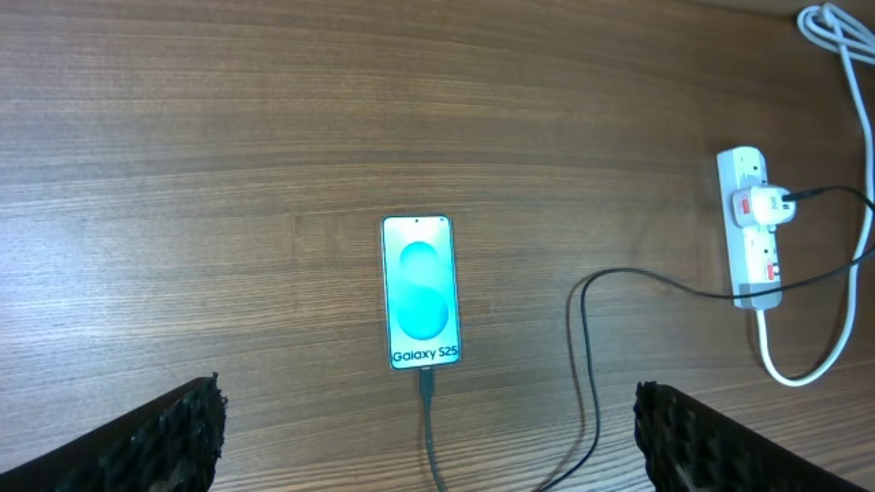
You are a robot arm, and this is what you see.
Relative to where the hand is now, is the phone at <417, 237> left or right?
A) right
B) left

B

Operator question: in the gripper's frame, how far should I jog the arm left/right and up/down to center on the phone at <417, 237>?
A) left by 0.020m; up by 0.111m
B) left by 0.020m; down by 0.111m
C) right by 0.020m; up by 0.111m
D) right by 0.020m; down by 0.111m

B

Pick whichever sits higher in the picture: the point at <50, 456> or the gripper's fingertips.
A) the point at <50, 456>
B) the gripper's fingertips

B

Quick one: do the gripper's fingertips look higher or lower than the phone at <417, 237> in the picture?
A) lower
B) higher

A

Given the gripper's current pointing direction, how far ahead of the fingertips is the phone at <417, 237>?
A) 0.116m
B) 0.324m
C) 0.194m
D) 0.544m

B

